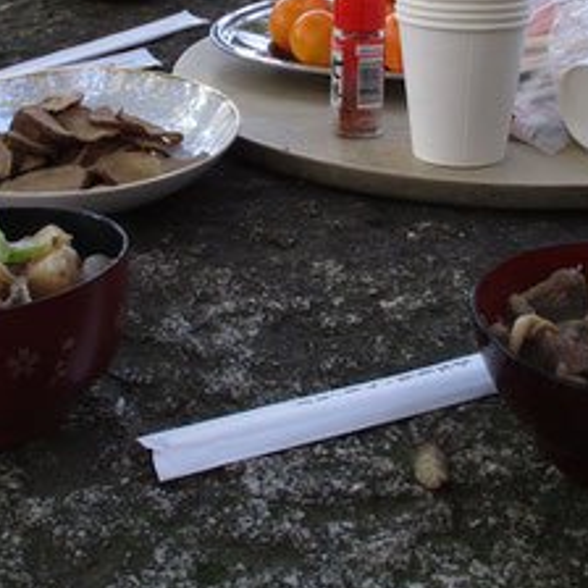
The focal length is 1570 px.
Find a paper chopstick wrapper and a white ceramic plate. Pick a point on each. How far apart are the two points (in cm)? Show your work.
Paper chopstick wrapper: at (316, 418), depth ≈ 62.7 cm
White ceramic plate: at (98, 90), depth ≈ 91.9 cm
Offset in the image plane ≈ 17.6 cm
Depth offset = 91.9 − 62.7 = 29.2 cm
Straight-line distance = √(offset in the image plane² + depth offset²) = √(17.6² + 29.2²) = 34.1 cm
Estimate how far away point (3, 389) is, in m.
0.59
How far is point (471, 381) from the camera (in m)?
0.65
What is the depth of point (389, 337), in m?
0.69
